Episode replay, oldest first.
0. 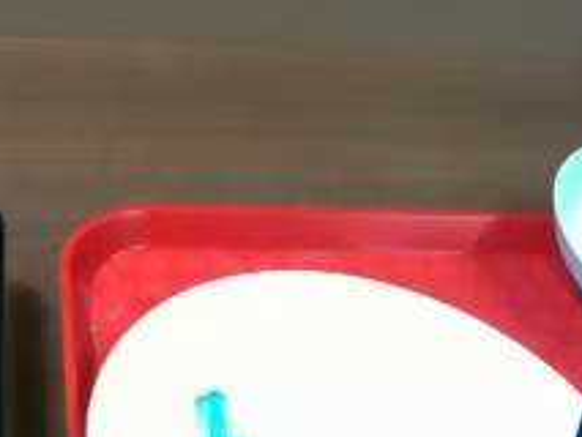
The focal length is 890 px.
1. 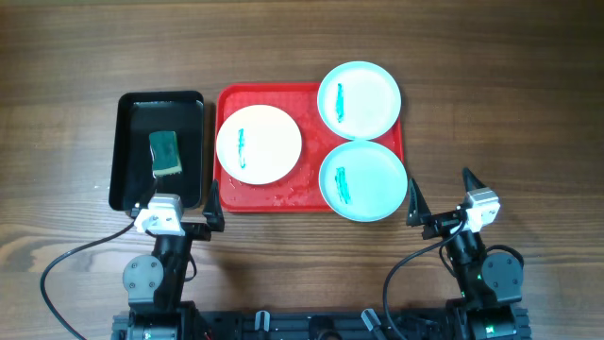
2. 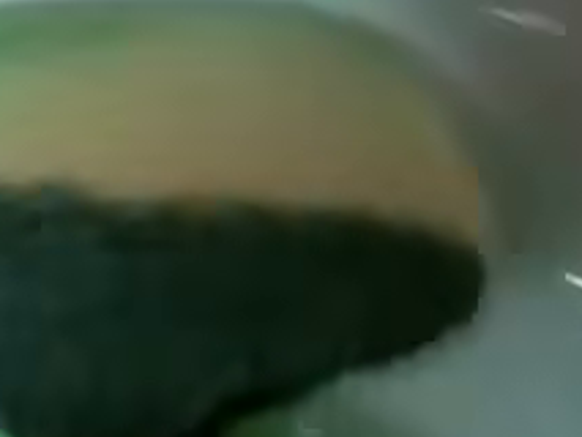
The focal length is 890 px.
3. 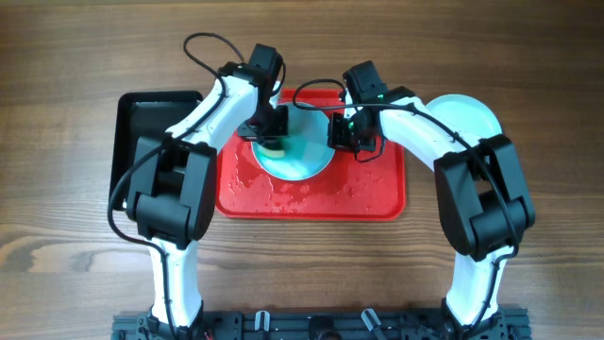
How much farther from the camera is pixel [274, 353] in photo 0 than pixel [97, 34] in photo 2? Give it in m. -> 0.274 m
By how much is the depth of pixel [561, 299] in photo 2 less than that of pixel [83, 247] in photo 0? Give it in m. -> 0.261 m
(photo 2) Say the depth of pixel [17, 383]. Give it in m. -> Approx. 0.080 m
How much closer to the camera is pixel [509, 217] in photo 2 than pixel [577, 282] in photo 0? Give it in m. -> 0.342 m
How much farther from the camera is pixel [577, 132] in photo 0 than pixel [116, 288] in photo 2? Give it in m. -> 0.526 m
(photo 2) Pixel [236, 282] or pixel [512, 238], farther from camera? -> Pixel [512, 238]
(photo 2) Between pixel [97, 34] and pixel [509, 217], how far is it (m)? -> Approx. 0.054 m
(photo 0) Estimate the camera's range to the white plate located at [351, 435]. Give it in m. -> Approx. 0.339 m
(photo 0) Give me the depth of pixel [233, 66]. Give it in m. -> Approx. 0.596 m
